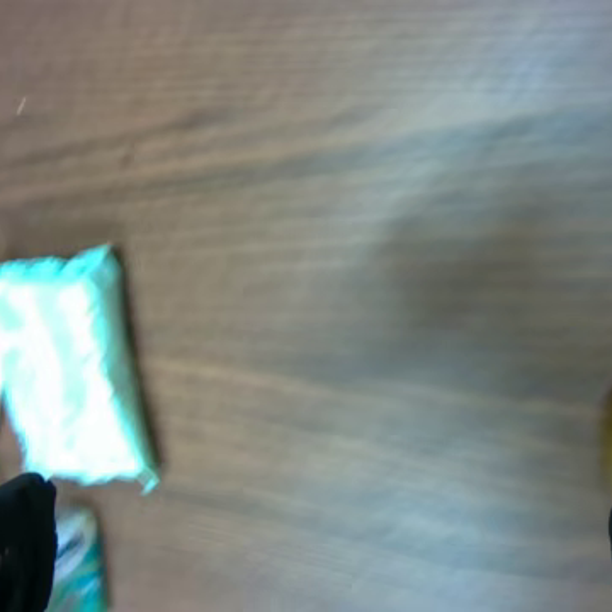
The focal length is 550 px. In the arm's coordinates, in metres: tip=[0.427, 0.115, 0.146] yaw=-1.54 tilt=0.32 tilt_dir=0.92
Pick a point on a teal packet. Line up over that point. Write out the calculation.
Teal packet: at (51, 298)
Going straight down, the gripper lands at: (435, 306)
Error right in the image ≈ -0.176 m
Error up in the image ≈ -0.002 m
Image right, in the arm's axes = (cos(yaw), sin(yaw)) = (cos(-1.54), sin(-1.54)) = (0.031, -1.000)
Image up, in the arm's axes = (-sin(yaw), cos(yaw)) = (1.000, 0.031)
Move = error right × image right + error up × image up = -0.176 × (0.031, -1.000) + (-0.002) × (1.000, 0.031) = (-0.007, 0.176) m
Target = tip + move = (0.427, 0.115) + (-0.007, 0.176) = (0.420, 0.291) m
Distance to move = √((-0.007)² + 0.176²) = 0.176 m
Lined up before the move (within 0.02 m)? 0.176 ≥ 0.02, so no
